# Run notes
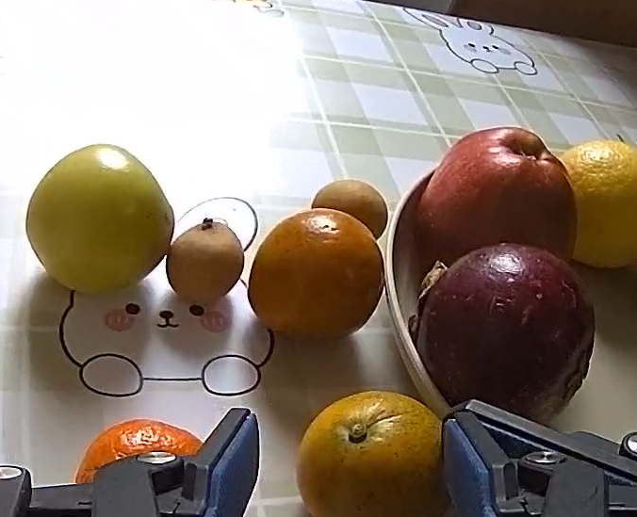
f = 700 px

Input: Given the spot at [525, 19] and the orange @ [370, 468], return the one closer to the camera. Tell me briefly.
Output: That's the orange @ [370, 468].
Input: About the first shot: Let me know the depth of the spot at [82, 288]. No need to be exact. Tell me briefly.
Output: 8 inches or so.
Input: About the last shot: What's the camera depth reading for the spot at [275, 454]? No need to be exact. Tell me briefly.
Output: Maybe 8 inches.
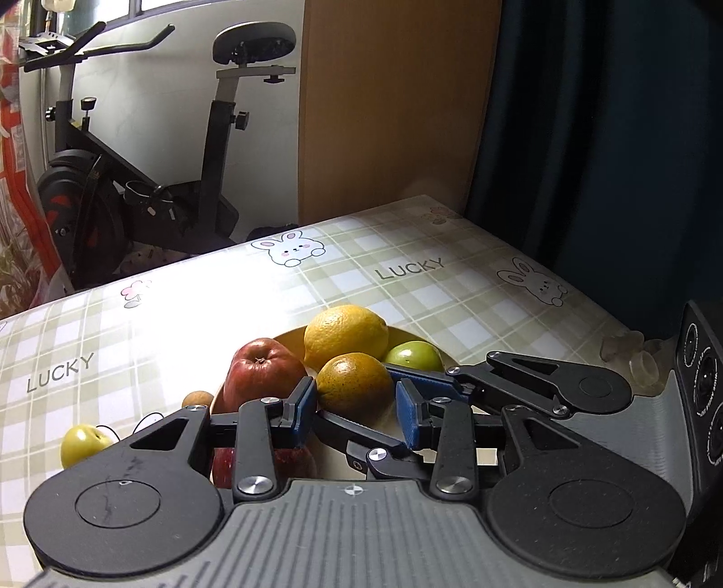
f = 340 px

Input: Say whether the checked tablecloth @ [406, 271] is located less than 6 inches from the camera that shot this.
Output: nope
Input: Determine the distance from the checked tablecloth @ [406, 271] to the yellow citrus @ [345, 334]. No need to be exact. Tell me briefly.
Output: About 7 inches apart.
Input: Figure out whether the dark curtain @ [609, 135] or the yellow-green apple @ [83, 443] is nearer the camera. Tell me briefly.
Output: I'd say the yellow-green apple.
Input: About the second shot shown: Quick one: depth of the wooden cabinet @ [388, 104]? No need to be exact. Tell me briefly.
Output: It's 19 inches away.
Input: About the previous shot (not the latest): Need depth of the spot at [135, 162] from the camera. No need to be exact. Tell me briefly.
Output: Close to 8 inches.
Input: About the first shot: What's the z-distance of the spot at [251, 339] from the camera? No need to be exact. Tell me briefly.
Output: Close to 9 inches.
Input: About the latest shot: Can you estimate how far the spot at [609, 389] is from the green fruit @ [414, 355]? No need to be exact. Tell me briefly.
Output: Around 5 inches.
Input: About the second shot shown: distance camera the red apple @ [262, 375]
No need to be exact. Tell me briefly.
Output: Its depth is about 8 inches.
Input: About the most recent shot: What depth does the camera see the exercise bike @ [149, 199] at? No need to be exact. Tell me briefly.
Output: Around 26 inches.
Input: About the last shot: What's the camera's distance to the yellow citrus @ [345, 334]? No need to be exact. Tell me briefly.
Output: The yellow citrus @ [345, 334] sits about 9 inches away.
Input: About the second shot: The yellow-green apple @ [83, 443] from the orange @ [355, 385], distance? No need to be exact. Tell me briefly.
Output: roughly 7 inches
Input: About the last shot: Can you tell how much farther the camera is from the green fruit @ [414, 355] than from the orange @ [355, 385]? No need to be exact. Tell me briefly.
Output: It's 3 inches deeper.
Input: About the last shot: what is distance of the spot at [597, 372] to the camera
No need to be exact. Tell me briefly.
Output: Around 6 inches.
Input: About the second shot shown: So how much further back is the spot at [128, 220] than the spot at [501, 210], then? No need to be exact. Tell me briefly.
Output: Depth difference is 14 inches.
